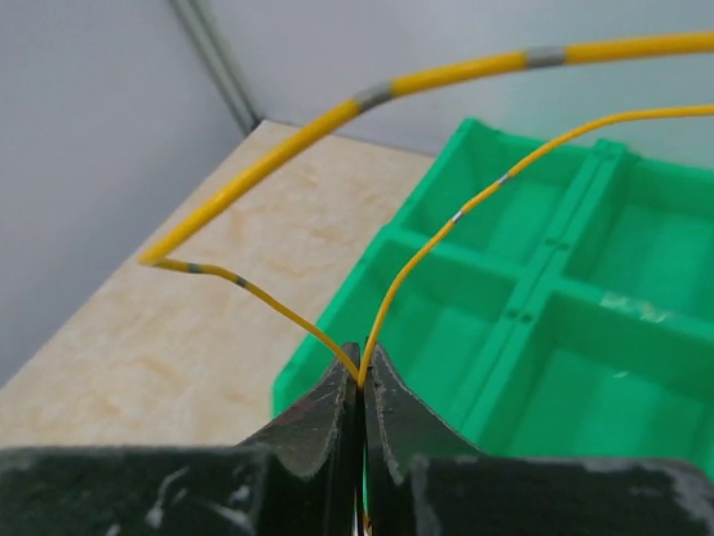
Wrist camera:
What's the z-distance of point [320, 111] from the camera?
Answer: 24.1 inches
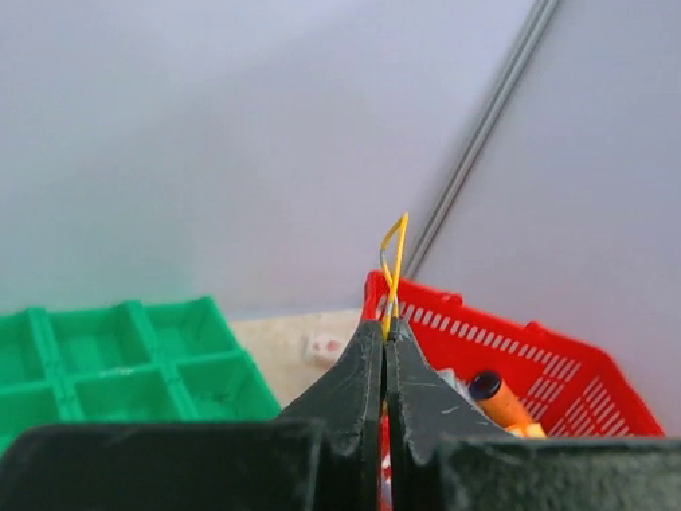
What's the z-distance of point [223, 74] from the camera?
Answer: 27.7 inches
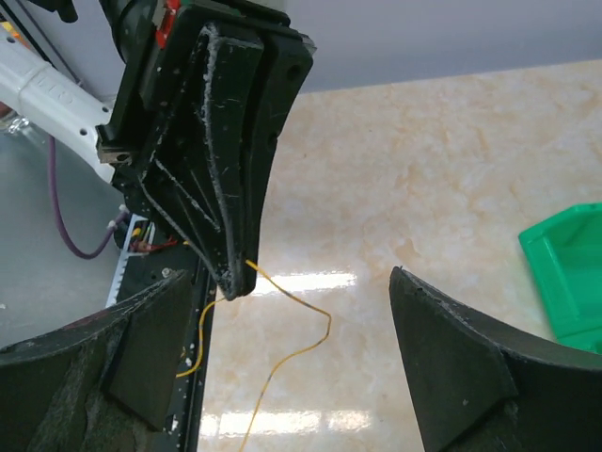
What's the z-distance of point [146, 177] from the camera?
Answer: 7.4 inches
